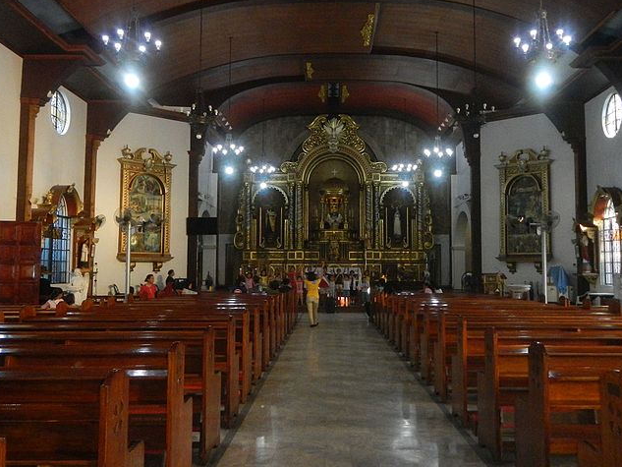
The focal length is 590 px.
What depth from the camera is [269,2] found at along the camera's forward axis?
13.4 m

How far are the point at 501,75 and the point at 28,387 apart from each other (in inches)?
647

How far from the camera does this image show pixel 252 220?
972 inches

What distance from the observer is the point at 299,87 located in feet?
71.9

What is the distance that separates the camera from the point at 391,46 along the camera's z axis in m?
16.7

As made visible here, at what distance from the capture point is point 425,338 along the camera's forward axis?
7317 mm

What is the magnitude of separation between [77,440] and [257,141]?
78.1 feet

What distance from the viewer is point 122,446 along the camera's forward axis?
103 inches

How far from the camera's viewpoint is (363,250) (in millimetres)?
24752

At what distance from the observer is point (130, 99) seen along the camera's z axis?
1611cm

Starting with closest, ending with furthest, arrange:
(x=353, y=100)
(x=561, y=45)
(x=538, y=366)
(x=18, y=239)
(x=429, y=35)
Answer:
(x=538, y=366) < (x=561, y=45) < (x=18, y=239) < (x=429, y=35) < (x=353, y=100)

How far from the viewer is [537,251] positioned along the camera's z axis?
17458mm

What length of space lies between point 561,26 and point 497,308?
708 cm

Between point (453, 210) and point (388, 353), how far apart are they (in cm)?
1516

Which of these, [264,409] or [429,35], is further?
[429,35]

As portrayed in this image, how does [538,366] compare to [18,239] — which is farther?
[18,239]

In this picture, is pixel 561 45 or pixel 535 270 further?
pixel 535 270

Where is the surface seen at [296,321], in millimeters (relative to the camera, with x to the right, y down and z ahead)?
(-370, 2232, 15204)

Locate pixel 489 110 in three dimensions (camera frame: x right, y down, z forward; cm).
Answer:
(596, -410, 1940)

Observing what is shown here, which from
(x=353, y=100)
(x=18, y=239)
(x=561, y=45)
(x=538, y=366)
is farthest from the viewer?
(x=353, y=100)

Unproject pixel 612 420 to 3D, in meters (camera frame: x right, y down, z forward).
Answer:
(1.19, 0.74, 2.31)

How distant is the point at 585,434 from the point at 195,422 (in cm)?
292

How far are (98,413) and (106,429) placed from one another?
4.9 inches
